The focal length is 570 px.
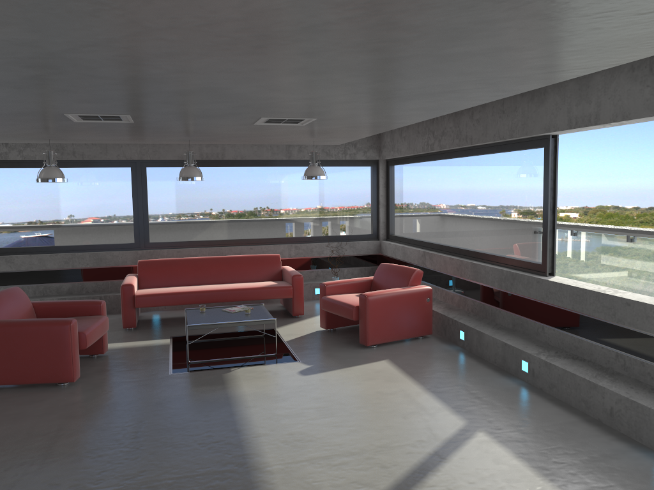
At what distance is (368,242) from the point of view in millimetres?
10449

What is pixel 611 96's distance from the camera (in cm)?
489

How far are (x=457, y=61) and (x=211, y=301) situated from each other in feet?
18.8

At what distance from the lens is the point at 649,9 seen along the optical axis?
233 cm

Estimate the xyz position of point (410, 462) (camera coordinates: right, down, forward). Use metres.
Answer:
(0.59, 1.53, 3.99)

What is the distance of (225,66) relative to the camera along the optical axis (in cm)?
327

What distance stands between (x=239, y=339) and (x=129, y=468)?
3426 millimetres

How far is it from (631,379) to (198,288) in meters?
5.64

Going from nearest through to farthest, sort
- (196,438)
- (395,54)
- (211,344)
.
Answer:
(395,54), (196,438), (211,344)

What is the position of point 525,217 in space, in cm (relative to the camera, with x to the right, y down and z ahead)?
(227, -31, 647)

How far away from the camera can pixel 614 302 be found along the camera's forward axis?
4.95 meters

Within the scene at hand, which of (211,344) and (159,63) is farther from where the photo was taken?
(211,344)

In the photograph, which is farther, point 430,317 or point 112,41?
point 430,317

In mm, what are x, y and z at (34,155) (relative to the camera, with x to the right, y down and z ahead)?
(-4584, -1395, 8866)

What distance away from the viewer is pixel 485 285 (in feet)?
23.0

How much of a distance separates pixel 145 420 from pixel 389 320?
3192 mm

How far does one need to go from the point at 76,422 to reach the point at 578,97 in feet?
17.5

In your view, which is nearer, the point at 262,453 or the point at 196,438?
the point at 262,453

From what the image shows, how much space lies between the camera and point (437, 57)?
123 inches

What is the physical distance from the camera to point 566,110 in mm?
5456

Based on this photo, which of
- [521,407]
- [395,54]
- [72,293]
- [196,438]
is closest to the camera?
[395,54]

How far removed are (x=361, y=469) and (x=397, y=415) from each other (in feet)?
3.23

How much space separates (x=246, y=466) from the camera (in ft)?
13.0
